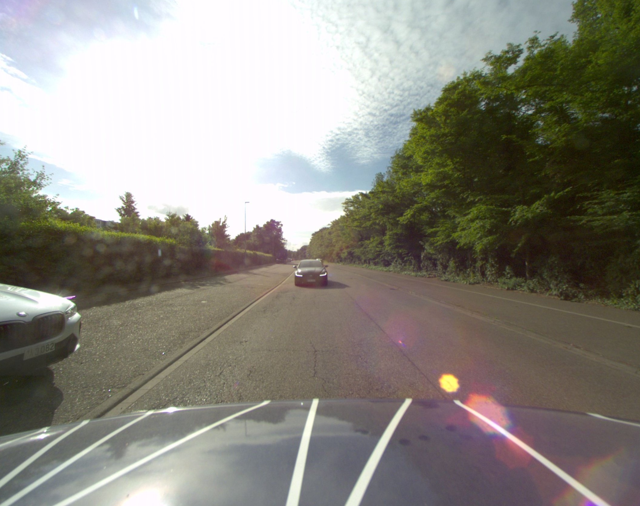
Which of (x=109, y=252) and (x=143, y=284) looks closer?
(x=109, y=252)

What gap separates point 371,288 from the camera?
44.2 feet

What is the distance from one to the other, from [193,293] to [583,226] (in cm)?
1633

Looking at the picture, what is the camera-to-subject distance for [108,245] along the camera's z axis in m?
11.5

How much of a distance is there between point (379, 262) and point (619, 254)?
1011 inches

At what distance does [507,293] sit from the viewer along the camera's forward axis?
10.9m

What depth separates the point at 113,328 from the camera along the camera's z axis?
6.11 meters

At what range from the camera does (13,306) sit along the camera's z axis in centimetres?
323

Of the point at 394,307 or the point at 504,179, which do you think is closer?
the point at 394,307

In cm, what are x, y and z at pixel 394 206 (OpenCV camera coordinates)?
(673, -412, 2518)

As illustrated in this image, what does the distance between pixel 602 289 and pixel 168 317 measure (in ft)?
45.3

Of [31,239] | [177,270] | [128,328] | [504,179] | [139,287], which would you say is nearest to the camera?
[128,328]

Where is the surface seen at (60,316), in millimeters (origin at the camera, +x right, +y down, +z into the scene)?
(-3259, 800, 3369)

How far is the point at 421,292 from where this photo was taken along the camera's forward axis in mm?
11993

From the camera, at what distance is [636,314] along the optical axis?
7.08 metres

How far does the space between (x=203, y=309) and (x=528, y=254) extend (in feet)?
47.2

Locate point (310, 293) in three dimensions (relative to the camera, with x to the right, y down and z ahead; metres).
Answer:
(-0.45, 1.88, 12.50)

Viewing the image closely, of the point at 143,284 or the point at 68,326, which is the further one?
the point at 143,284

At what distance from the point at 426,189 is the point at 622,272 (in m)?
13.0

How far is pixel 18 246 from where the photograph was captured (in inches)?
319

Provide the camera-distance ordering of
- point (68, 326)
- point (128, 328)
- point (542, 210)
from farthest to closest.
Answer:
point (542, 210) > point (128, 328) > point (68, 326)

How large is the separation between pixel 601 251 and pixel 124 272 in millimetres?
19466

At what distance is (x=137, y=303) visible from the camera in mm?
9095
